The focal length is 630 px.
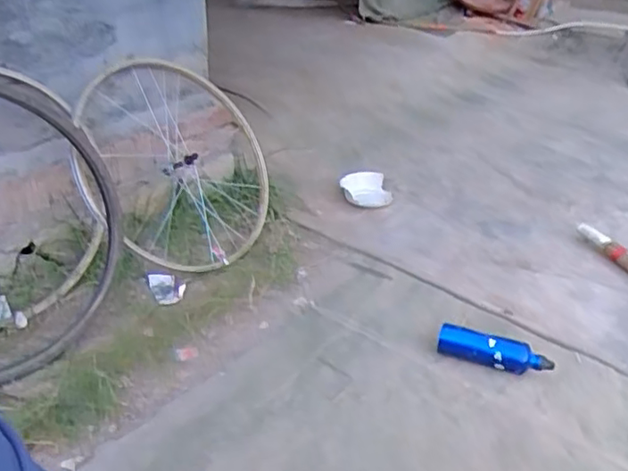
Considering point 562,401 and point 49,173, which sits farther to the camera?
point 49,173

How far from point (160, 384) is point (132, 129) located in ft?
2.453

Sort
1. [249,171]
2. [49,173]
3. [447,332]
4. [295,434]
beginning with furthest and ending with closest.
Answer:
[249,171], [49,173], [447,332], [295,434]

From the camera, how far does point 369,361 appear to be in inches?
55.90

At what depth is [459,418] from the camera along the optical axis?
4.200 feet

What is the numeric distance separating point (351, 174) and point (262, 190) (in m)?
0.315

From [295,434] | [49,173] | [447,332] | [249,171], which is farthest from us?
[249,171]

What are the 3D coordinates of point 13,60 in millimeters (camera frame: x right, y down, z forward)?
(-700, -409, 1476)

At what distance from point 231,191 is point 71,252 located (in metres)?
0.485

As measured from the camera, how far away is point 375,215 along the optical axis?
78.45 inches

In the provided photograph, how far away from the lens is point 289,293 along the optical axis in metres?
1.618

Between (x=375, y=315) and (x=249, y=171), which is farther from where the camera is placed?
(x=249, y=171)

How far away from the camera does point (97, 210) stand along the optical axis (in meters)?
1.600

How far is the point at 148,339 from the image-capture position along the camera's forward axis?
4.724 ft

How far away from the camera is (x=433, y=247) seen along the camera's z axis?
176.3 centimetres

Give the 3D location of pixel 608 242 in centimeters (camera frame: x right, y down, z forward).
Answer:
(80.2, 1.8, 172.1)

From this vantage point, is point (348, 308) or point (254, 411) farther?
point (348, 308)

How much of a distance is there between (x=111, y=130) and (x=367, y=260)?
783 millimetres

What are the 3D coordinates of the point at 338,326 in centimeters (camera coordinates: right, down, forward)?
(5.8, 21.4, 149.3)

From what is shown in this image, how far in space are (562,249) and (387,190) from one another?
570 millimetres

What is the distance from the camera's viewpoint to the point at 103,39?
1.673m

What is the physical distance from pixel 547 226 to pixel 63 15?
4.788 feet

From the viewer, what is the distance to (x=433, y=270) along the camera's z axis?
1661mm
